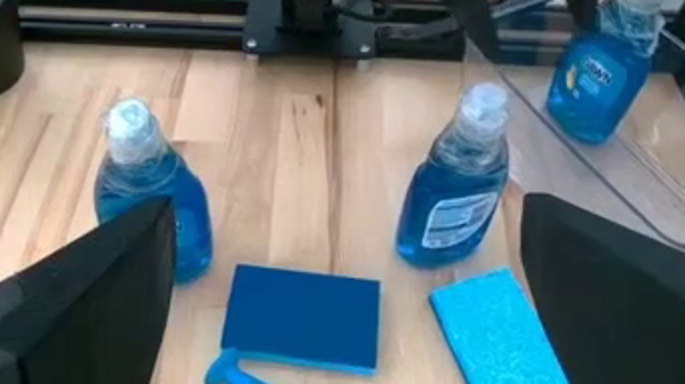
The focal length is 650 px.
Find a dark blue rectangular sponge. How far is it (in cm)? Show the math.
Pixel: (301, 321)
Endpoints: (229, 309), (378, 328)
Span in the image = sqrt((378 - 229)^2 + (328 - 309)^2) = 150 px
Real span: about 10.3 cm
Depth = focal length * real span / span in the image = 650 * 10.3 / 150 = 44.6 cm
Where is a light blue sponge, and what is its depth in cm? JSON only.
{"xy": [487, 319], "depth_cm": 44.3}
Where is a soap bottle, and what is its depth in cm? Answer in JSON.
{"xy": [603, 67], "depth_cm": 51.5}
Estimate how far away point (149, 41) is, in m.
0.640
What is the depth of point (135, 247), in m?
0.086
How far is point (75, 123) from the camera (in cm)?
57.5
